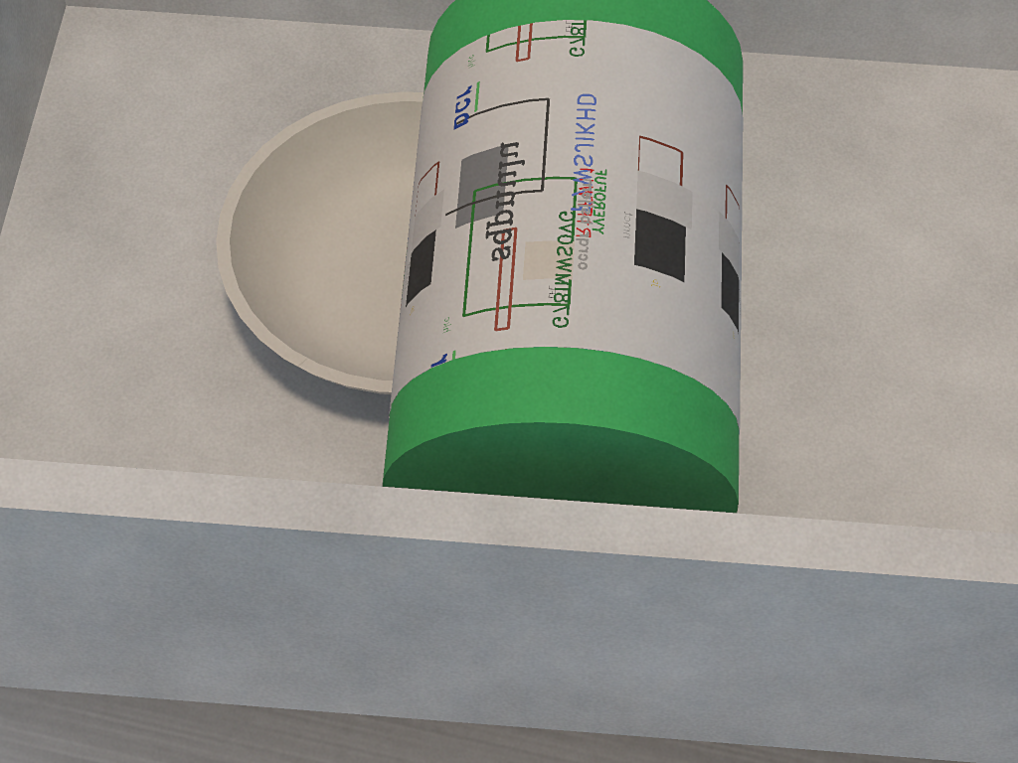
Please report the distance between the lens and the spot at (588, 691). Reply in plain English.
Looks like 373 mm.
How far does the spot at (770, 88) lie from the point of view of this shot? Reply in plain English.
Close to 485 mm.
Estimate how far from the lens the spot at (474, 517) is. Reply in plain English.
330 mm or so.
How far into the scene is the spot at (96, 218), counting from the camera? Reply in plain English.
Maybe 458 mm.
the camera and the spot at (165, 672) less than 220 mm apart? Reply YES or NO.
NO
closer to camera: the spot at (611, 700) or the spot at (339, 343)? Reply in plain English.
Going with the spot at (611, 700).
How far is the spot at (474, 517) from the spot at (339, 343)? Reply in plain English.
It comes to 112 mm.
